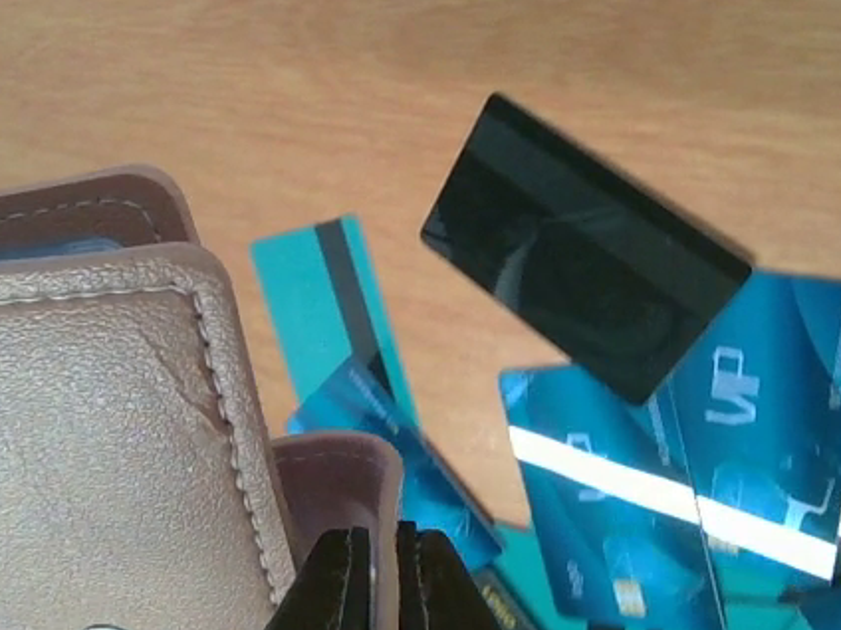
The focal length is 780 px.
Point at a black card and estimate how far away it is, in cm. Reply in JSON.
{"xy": [570, 244], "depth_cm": 22.0}
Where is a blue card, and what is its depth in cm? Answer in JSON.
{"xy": [601, 458], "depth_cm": 23.2}
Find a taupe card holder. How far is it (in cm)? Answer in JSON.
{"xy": [0, 387], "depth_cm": 7.7}
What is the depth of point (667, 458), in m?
0.220
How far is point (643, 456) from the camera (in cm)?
22.4
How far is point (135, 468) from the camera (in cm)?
8.2
